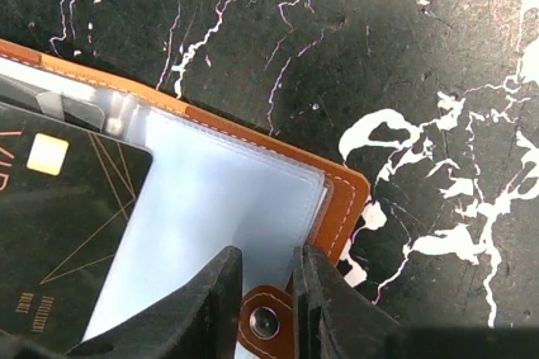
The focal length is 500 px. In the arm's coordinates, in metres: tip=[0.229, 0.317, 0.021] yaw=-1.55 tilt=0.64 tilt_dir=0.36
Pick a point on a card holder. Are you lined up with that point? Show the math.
Card holder: at (226, 184)
Where the gripper would land if it went straight down: (267, 254)
Error right in the picture ≈ -0.013 m
Error up in the picture ≈ 0.020 m
Picture right, in the arm's axes = (cos(yaw), sin(yaw)) = (cos(-1.55), sin(-1.55)) = (0.021, -1.000)
Picture up, in the arm's axes = (-sin(yaw), cos(yaw)) = (1.000, 0.021)
Move = error right * picture right + error up * picture up = -0.013 * (0.021, -1.000) + 0.020 * (1.000, 0.021) = (0.020, 0.013) m
New position = tip + move = (0.229, 0.317) + (0.020, 0.013) = (0.249, 0.330) m
Distance to move = sqrt(0.020^2 + 0.013^2) = 0.024 m
Lined up (within 0.02 m)? 0.024 >= 0.02, so no
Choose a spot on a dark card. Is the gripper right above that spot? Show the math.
Dark card: at (18, 267)
Where the gripper would land if it went straight down: (267, 254)
Error right in the picture ≈ -0.074 m
Error up in the picture ≈ -0.005 m
Picture right, in the arm's axes = (cos(yaw), sin(yaw)) = (cos(-1.55), sin(-1.55)) = (0.021, -1.000)
Picture up, in the arm's axes = (-sin(yaw), cos(yaw)) = (1.000, 0.021)
Move = error right * picture right + error up * picture up = -0.074 * (0.021, -1.000) + (-0.005) * (1.000, 0.021) = (-0.007, 0.074) m
New position = tip + move = (0.229, 0.317) + (-0.007, 0.074) = (0.222, 0.391) m
Distance to move = sqrt((-0.007)^2 + 0.074^2) = 0.074 m
Lined up (within 0.02 m)? 0.074 >= 0.02, so no
